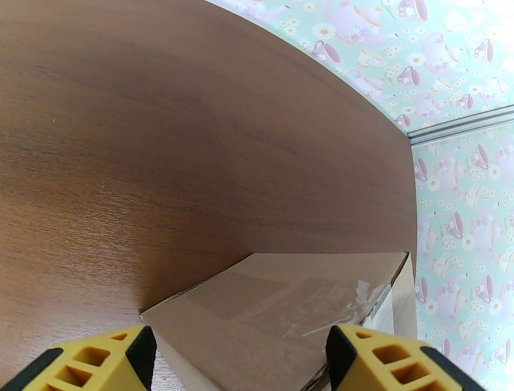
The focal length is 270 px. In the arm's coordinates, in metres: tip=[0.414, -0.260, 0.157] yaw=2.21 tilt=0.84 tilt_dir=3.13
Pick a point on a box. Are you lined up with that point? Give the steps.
Box: at (250, 327)
Going straight down, the gripper lands at: (147, 281)
Gap right in the image ≈ 0.029 m
Gap up in the image ≈ -0.013 m
Image right, in the arm's axes = (cos(yaw), sin(yaw)) = (cos(2.21), sin(2.21)) = (-0.597, 0.803)
Image up, in the arm's axes = (-sin(yaw), cos(yaw)) = (-0.803, -0.597)
Move = gap right · image right + gap up · image up = 0.029 · (-0.597, 0.803) + (-0.013) · (-0.803, -0.597) = (-0.007, 0.031) m
New position = tip + move = (0.414, -0.260) + (-0.007, 0.031) = (0.407, -0.229) m
Distance to move = √((-0.007)² + 0.031²) = 0.032 m
Lined up (within 0.02 m)? 0.032 ≥ 0.02, so no
